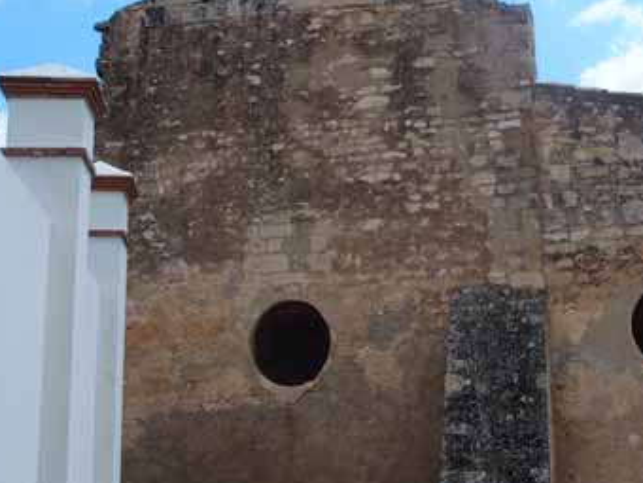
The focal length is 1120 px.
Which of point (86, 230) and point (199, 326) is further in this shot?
point (199, 326)

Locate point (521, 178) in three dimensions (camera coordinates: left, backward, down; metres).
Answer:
(-1.78, -9.89, -0.56)

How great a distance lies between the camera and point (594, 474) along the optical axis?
9007 mm

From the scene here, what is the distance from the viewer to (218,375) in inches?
407

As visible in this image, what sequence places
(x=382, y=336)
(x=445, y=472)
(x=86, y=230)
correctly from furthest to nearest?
1. (x=382, y=336)
2. (x=445, y=472)
3. (x=86, y=230)

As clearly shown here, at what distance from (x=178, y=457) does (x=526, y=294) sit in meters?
3.44

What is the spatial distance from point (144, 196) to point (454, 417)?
13.3 ft

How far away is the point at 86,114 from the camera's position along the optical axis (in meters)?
5.90

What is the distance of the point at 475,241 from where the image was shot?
991 cm

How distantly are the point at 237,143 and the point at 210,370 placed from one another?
7.19 ft

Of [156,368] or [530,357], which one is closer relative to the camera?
[530,357]

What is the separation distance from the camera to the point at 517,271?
9.70m

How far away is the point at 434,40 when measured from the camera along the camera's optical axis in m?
10.5

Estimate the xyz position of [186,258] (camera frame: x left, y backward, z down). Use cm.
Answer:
(127, -1077, 16)

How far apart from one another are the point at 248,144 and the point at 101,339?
382 cm

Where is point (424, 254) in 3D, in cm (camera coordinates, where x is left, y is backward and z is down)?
(-93, -1004, 12)

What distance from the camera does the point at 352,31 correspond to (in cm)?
1080

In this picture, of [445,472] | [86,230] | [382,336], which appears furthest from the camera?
[382,336]

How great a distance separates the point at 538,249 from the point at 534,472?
2.19 metres

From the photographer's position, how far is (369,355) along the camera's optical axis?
993 centimetres

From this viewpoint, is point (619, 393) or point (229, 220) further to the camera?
point (229, 220)

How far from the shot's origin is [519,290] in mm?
9515

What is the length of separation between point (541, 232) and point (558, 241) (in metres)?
0.18
